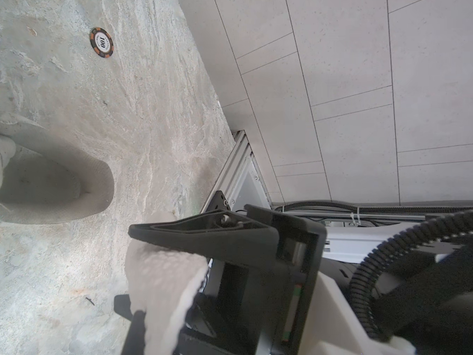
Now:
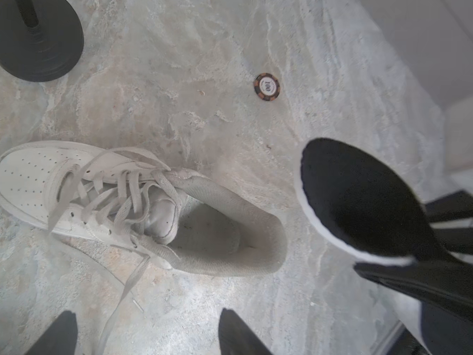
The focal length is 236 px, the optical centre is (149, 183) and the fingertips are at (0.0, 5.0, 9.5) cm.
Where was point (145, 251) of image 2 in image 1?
out of view
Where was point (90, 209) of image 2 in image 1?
out of view
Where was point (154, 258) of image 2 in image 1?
out of view
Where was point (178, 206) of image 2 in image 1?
[2, 153]
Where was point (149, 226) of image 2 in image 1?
out of view
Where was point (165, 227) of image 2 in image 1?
out of view
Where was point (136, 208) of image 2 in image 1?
out of view
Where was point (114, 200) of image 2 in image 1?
out of view
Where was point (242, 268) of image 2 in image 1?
[79, 211]
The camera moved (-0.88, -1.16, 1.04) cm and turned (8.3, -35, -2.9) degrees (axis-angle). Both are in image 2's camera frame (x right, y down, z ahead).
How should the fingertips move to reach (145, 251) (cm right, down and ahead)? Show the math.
Same point in image 1: out of view, so can't triangulate
Estimated depth ≈ 17.5 cm
Right of the camera ≈ -0.3 cm
Down from the camera ≈ 4.7 cm
Offset = (right, down, depth) - fingertips = (-0.3, 4.7, 17.5) - (0.0, 5.0, 9.5) = (-0.3, -0.3, 8.0) cm
Between the fingers? no
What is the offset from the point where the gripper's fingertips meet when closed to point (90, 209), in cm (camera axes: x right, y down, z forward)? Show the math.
Same point in image 1: out of view, so can't triangulate
Estimated depth ≈ 19.9 cm
Right of the camera ≈ -5.0 cm
Down from the camera ≈ 2.0 cm
Offset = (right, down, depth) - fingertips = (-5.0, 2.0, 19.9) - (0.0, 5.0, 9.5) = (-5.0, -3.0, 10.4) cm
Between the fingers? no
